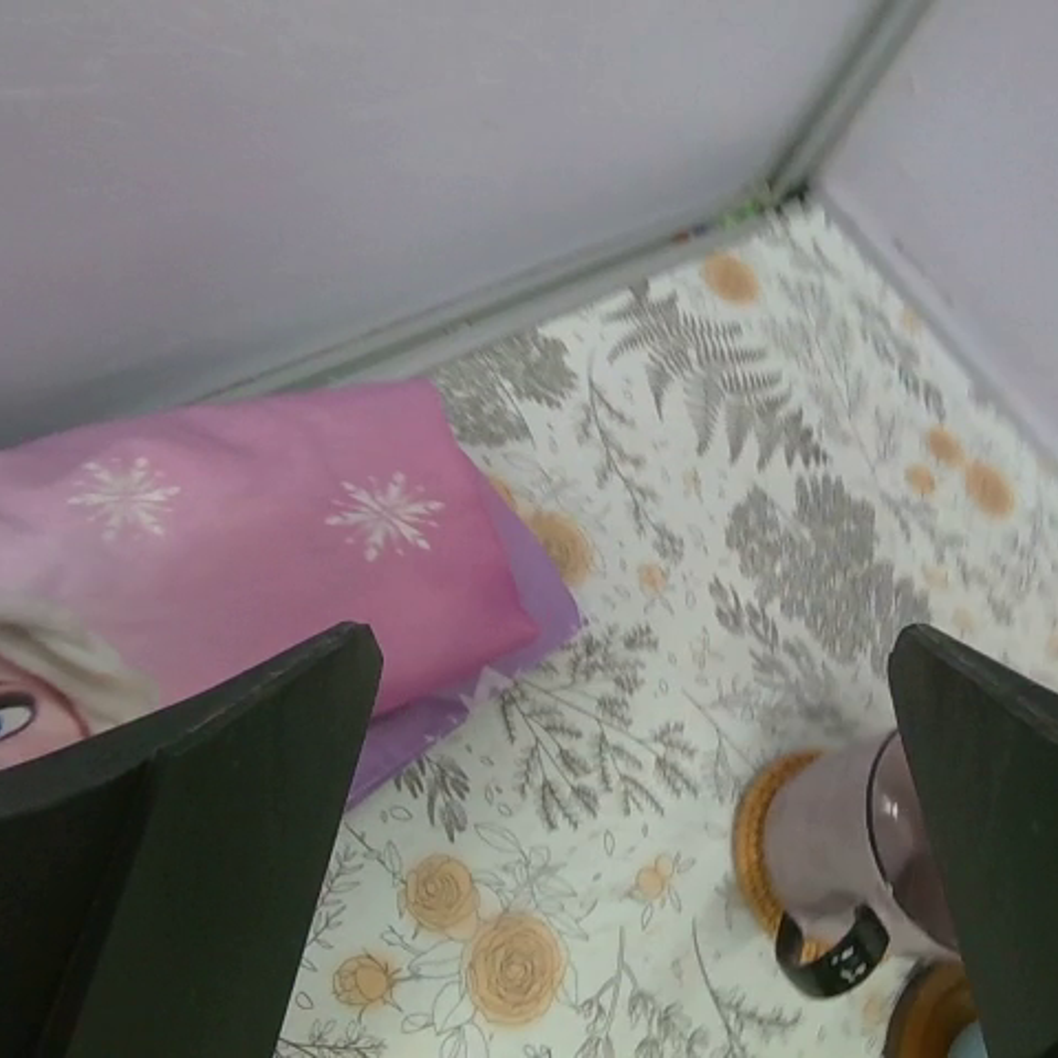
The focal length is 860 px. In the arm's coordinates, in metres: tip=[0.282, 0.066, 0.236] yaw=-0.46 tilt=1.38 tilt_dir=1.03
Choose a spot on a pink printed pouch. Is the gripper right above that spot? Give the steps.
Pink printed pouch: at (210, 541)
Where the gripper would land: (416, 838)
Error right in the image ≈ -0.093 m
Error up in the image ≈ 0.093 m
Image right, in the arm's axes = (cos(yaw), sin(yaw)) = (cos(-0.46), sin(-0.46)) = (0.896, -0.444)
Image up, in the arm's axes = (-sin(yaw), cos(yaw)) = (0.444, 0.896)
Move = error right × image right + error up × image up = -0.093 × (0.896, -0.444) + 0.093 × (0.444, 0.896) = (-0.042, 0.125) m
Goal = tip + move = (0.282, 0.066) + (-0.042, 0.125) = (0.240, 0.191) m
Distance to move = √((-0.042)² + 0.125²) = 0.132 m
Lined up (within 0.02 m)? 0.132 ≥ 0.02, so no
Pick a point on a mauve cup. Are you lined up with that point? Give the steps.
Mauve cup: at (869, 847)
Where the gripper would land: (416, 838)
Error right in the image ≈ 0.142 m
Error up in the image ≈ -0.008 m
Image right, in the arm's axes = (cos(yaw), sin(yaw)) = (cos(-0.46), sin(-0.46)) = (0.896, -0.444)
Image up, in the arm's axes = (-sin(yaw), cos(yaw)) = (0.444, 0.896)
Move = error right × image right + error up × image up = 0.142 × (0.896, -0.444) + (-0.008) × (0.444, 0.896) = (0.124, -0.070) m
Goal = tip + move = (0.282, 0.066) + (0.124, -0.070) = (0.406, -0.004) m
Distance to move = √(0.124² + (-0.070)²) = 0.142 m
Lined up (within 0.02 m)? 0.142 ≥ 0.02, so no
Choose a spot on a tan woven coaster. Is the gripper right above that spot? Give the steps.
Tan woven coaster: at (752, 823)
Where the gripper would land: (416, 838)
Error right in the image ≈ 0.144 m
Error up in the image ≈ 0.014 m
Image right, in the arm's axes = (cos(yaw), sin(yaw)) = (cos(-0.46), sin(-0.46)) = (0.896, -0.444)
Image up, in the arm's axes = (-sin(yaw), cos(yaw)) = (0.444, 0.896)
Move = error right × image right + error up × image up = 0.144 × (0.896, -0.444) + 0.014 × (0.444, 0.896) = (0.135, -0.051) m
Goal = tip + move = (0.282, 0.066) + (0.135, -0.051) = (0.417, 0.015) m
Distance to move = √(0.135² + (-0.051)²) = 0.144 m
Lined up (within 0.02 m)? 0.144 ≥ 0.02, so no
